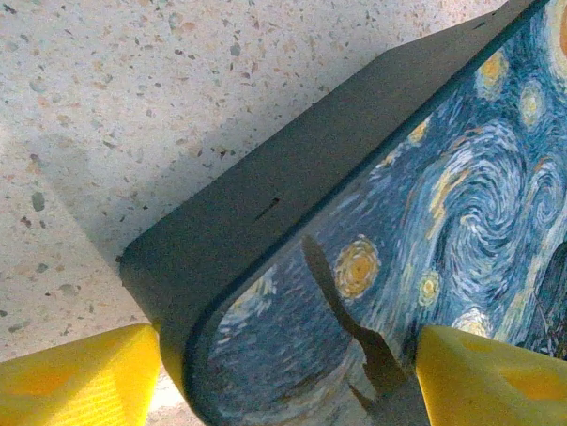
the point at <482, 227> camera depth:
10.2 cm
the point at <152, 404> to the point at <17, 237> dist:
7.3 cm
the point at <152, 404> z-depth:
13.0 cm
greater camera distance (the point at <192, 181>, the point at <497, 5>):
the point at <497, 5>
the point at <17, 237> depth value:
10.4 cm
